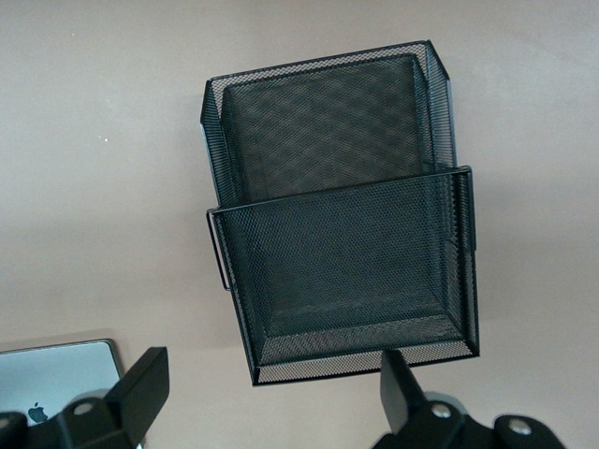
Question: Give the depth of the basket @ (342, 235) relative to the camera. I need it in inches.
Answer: 19.6

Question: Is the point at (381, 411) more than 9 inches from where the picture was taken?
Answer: Yep.

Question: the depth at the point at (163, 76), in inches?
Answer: 18.3

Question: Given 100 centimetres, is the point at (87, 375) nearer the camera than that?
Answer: Yep.

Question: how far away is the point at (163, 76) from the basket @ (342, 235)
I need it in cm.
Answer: 31.4

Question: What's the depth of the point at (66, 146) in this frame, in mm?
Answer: 490

